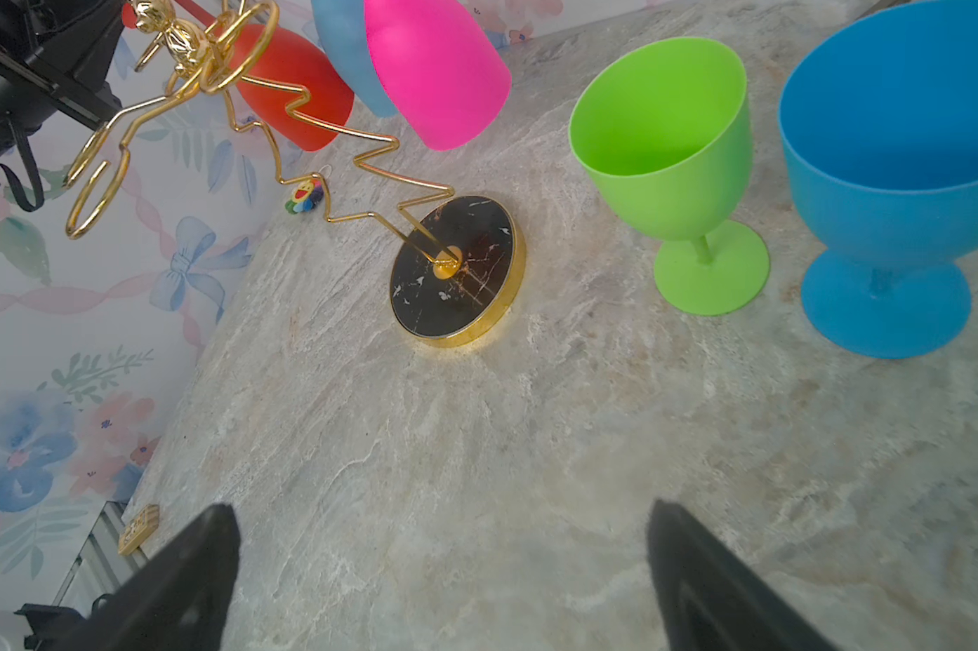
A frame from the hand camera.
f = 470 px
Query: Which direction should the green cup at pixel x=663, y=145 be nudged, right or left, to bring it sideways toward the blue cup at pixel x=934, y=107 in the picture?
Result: Right.
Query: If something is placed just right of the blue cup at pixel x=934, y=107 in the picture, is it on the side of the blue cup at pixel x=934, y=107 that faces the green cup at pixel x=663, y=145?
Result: No.
